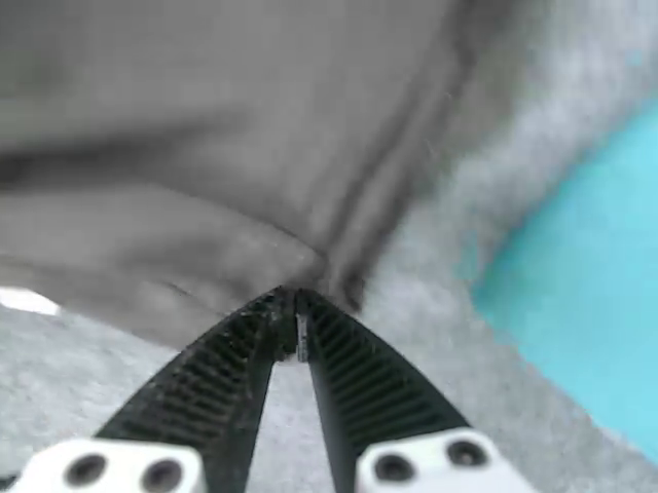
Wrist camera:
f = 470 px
For this photo, is pixel (627, 127) or pixel (69, 318) closer to the camera?
A. pixel (627, 127)
B. pixel (69, 318)
=> A. pixel (627, 127)
depth from camera for pixel (131, 345)
A. 11.2 cm
B. 17.5 cm
=> B. 17.5 cm
in the picture how much farther away pixel (543, 127) is than pixel (221, 402)
A. 1.9 cm
B. 3.9 cm
=> B. 3.9 cm
How far back from the lens is pixel (512, 60)?
A. 12.1 cm
B. 8.2 cm
=> A. 12.1 cm
What is the depth value of pixel (527, 201)?
A. 9.9 cm
B. 14.0 cm
=> B. 14.0 cm
Say how far pixel (69, 318) is from pixel (512, 60).
A. 3.7 cm
B. 35.3 cm
C. 7.9 cm
D. 16.7 cm
=> D. 16.7 cm
